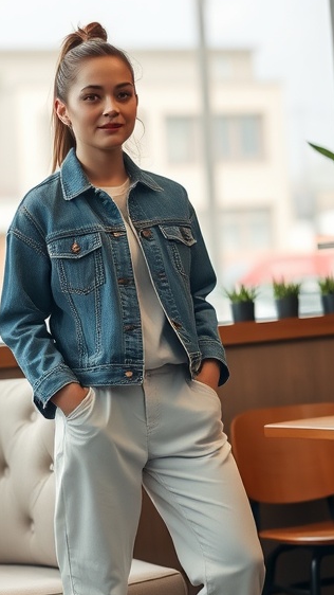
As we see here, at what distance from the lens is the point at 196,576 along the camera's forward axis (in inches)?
98.1

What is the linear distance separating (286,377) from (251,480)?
40cm

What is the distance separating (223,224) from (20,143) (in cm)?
71

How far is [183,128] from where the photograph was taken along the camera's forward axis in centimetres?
427

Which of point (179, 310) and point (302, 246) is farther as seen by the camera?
point (302, 246)

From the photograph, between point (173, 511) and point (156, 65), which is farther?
point (156, 65)

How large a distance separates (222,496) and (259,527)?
3.96 ft

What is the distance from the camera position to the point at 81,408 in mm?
2431

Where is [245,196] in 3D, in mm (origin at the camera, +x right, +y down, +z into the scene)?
(263, -336, 4330)

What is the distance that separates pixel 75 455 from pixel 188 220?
55 cm

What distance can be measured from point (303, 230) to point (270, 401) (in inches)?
30.1

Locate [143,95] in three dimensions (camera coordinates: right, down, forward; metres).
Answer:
(-0.08, -0.65, 4.22)

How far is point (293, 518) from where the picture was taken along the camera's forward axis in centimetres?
380

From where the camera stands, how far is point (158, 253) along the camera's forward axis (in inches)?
99.9

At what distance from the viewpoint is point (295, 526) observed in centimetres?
366

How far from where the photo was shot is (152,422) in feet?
8.16

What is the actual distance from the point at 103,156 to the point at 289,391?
146cm

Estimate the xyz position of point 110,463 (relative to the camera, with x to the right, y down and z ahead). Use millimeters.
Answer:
(-107, 314, 2442)

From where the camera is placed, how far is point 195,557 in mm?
2509

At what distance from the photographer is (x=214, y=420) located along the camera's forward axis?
2.54 metres

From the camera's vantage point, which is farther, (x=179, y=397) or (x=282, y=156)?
(x=282, y=156)
